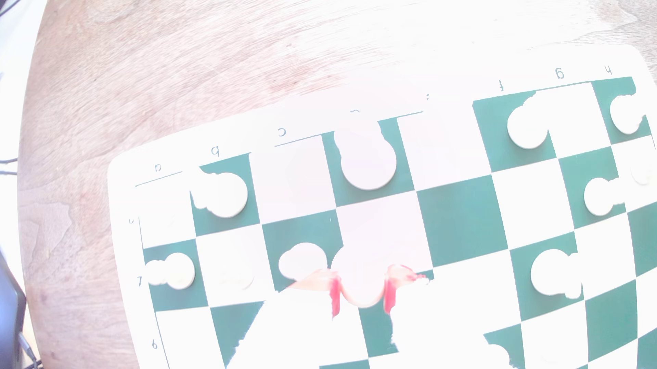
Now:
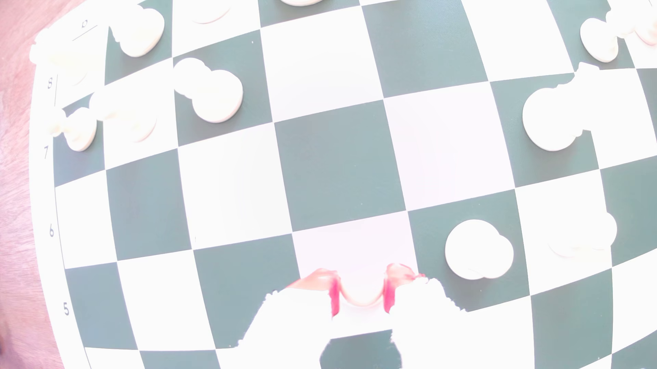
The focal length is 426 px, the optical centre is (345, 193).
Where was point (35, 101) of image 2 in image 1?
[115, 230]
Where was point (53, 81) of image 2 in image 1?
[134, 217]
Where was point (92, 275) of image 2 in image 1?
out of view
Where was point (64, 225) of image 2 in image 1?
[167, 342]
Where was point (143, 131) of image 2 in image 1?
[241, 283]
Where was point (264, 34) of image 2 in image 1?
[335, 212]
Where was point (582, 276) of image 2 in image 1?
out of view
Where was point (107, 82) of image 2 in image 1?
[196, 233]
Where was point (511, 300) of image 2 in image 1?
out of view
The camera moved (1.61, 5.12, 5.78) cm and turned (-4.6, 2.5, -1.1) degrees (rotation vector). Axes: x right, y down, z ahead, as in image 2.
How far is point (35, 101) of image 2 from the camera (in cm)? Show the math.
Same point in image 1: (115, 230)
Lens distortion: too large to triangulate
Depth ≈ 15.5 cm
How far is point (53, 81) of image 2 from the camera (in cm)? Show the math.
Same point in image 1: (134, 217)
Lens distortion: too large to triangulate
Depth ≈ 15.4 cm
